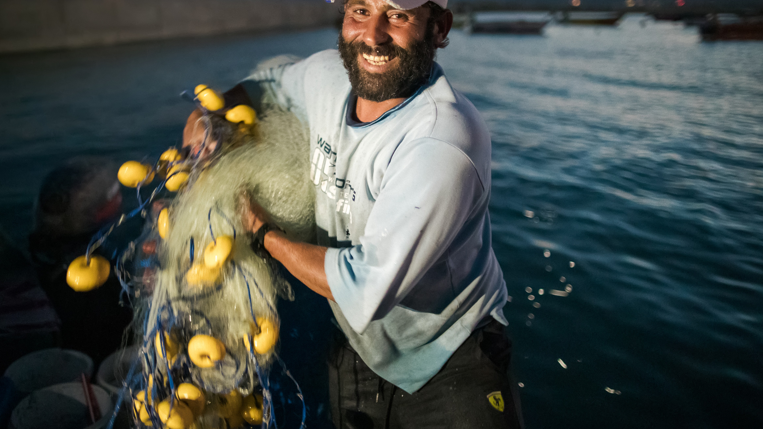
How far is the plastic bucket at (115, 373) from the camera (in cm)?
285.4
